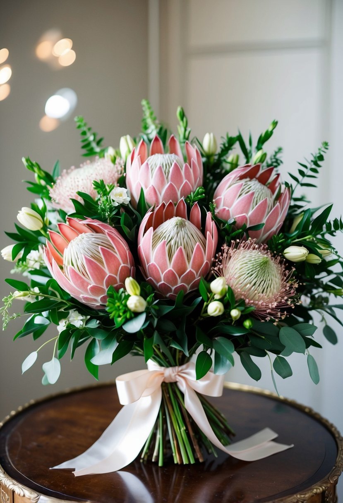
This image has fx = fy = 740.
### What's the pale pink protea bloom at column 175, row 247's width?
97 millimeters

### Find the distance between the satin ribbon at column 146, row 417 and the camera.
1067 millimeters

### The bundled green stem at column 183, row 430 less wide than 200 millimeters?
yep

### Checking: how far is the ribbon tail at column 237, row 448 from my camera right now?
1117 millimeters

